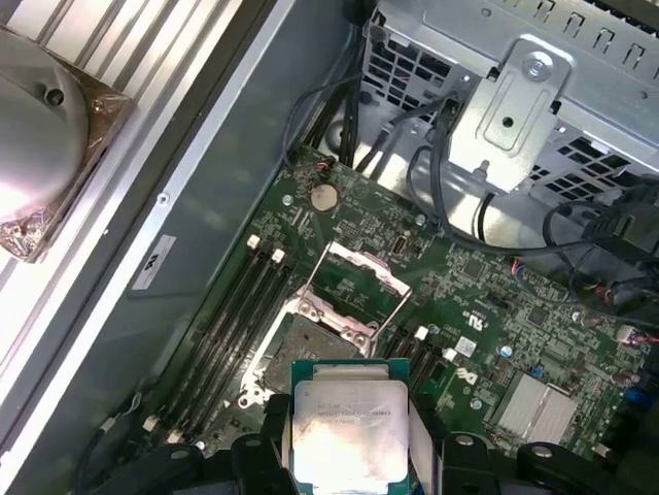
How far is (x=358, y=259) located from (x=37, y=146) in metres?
0.245

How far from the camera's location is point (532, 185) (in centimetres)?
31.8

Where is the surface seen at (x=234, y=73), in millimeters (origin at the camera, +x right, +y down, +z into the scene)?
(-37, -71, 163)

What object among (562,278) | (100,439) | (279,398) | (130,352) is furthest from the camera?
(562,278)

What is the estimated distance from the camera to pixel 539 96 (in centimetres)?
22.8

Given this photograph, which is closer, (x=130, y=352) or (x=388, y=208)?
(x=130, y=352)

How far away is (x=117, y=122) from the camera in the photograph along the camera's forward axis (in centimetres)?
33.0

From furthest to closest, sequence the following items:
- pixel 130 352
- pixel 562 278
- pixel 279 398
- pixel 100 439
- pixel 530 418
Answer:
1. pixel 562 278
2. pixel 530 418
3. pixel 100 439
4. pixel 130 352
5. pixel 279 398

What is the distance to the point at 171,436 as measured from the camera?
0.925ft

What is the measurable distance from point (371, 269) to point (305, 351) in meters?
0.077

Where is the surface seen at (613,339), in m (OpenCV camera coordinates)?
(0.211, 0.065, 0.298)

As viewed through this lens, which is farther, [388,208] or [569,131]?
[388,208]

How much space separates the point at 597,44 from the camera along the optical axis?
0.229 meters

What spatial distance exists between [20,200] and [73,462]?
19.7 cm

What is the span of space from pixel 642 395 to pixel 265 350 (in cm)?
27.5

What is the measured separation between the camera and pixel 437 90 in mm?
268

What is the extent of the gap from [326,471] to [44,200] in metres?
0.305

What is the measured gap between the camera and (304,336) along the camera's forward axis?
29.8 centimetres

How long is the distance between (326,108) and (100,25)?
0.689 feet

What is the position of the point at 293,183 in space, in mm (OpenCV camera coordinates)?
(-25, -52, 311)

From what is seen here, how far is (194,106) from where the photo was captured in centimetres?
16.2

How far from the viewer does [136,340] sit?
0.229 metres

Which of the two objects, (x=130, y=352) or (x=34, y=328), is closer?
(x=130, y=352)
